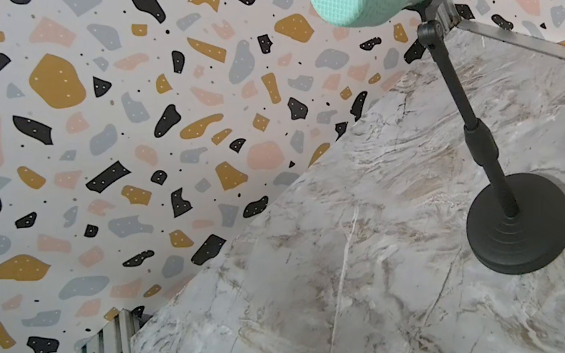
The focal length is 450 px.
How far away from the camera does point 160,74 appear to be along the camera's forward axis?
27.90 inches

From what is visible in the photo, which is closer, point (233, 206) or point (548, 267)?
point (548, 267)

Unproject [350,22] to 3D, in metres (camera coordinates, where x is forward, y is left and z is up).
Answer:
(0.238, -0.038, 0.078)

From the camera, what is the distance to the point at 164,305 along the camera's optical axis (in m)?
0.769

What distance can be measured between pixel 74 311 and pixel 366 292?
490mm

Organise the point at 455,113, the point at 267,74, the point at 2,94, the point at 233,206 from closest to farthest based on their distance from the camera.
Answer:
the point at 455,113
the point at 2,94
the point at 267,74
the point at 233,206

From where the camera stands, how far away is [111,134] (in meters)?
0.723

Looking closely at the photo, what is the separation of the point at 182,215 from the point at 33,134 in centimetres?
22.2

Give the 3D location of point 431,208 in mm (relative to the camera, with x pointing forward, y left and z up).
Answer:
(542, -188, -38)

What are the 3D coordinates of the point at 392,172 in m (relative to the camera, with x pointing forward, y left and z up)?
(0.625, -0.159, 0.006)

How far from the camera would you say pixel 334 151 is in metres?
0.743

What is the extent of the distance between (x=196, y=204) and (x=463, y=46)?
508 millimetres

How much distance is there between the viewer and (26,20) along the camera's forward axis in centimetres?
64.4

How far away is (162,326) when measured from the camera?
0.740m

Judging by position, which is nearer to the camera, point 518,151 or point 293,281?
point 518,151

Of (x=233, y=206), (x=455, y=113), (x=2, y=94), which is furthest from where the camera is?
(x=233, y=206)

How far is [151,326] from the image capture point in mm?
755

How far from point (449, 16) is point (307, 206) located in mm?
419

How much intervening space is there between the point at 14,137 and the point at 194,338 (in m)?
0.336

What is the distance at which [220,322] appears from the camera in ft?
2.178

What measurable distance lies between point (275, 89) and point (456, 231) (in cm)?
39.4

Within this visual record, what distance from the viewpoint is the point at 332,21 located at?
24.3 cm

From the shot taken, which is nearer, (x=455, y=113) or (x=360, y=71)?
(x=455, y=113)
